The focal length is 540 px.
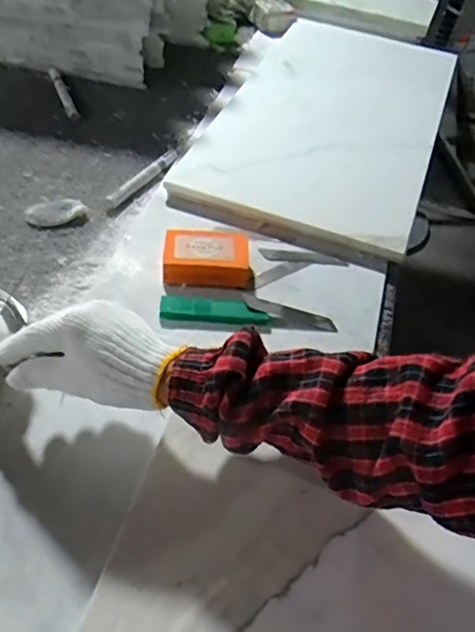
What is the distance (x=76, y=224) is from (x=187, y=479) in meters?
0.371

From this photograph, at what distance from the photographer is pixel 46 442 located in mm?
447

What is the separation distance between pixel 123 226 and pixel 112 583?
0.429 meters

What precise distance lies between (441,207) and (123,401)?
198.7 cm

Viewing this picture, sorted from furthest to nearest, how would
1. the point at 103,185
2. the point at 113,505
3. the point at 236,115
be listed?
the point at 236,115 → the point at 103,185 → the point at 113,505

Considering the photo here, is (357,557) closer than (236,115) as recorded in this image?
Yes

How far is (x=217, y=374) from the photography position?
366 millimetres

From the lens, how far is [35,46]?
90.4 cm

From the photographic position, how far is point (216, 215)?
686 millimetres

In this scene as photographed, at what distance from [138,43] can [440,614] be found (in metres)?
0.866

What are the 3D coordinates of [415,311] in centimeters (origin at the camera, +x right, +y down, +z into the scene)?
(61.1, -0.7, 190.5)

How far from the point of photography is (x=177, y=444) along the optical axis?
17.72 inches

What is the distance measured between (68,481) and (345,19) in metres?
1.016

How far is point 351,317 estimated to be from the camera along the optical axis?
592 millimetres

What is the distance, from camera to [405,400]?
336 mm

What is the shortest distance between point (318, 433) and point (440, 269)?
68.08 inches

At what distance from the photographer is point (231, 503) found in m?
0.423

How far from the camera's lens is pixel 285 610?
36.8 cm

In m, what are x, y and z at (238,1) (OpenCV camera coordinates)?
(-0.001, -0.615, 1.135)

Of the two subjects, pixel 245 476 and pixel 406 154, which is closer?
pixel 245 476

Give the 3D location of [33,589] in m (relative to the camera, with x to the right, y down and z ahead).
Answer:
(-0.148, 0.198, 0.367)

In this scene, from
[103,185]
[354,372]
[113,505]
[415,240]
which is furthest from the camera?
[415,240]
